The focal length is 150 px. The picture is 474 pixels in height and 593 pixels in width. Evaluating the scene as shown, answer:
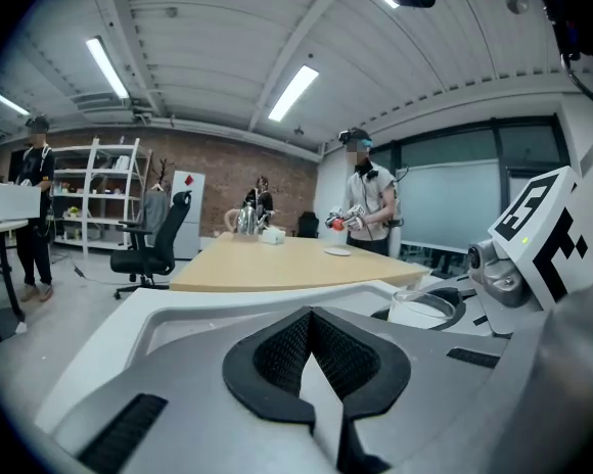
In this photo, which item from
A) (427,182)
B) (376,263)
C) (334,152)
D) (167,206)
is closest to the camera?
(376,263)

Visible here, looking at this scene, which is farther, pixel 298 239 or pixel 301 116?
pixel 301 116

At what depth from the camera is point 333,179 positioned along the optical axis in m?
3.261

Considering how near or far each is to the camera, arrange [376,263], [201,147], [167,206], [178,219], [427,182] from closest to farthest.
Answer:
[376,263]
[178,219]
[427,182]
[167,206]
[201,147]

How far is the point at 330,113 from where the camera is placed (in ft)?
7.306

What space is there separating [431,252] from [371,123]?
7.839 ft

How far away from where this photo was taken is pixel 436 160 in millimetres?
1678

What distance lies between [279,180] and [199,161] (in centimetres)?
176.9

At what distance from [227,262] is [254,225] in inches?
19.05

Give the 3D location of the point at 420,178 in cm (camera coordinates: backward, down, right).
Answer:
(-186.3, -90.0, 189.8)

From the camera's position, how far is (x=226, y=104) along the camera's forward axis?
212.9cm

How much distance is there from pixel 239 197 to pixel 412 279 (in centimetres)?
329.4

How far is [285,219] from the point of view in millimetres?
3674

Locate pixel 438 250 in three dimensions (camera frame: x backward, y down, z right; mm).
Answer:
(-1663, 213, 1957)

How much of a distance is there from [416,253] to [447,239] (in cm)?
50.6

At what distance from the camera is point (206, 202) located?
290.8cm

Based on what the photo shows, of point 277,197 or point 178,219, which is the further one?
point 277,197

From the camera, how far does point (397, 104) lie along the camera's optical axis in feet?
5.221

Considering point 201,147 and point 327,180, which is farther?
point 327,180

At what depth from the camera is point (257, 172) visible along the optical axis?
323.8 centimetres

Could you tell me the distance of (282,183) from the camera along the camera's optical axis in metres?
3.523

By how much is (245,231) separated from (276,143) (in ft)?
9.376

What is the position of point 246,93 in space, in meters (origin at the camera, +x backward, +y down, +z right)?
(-1.869, -2.270, -0.836)
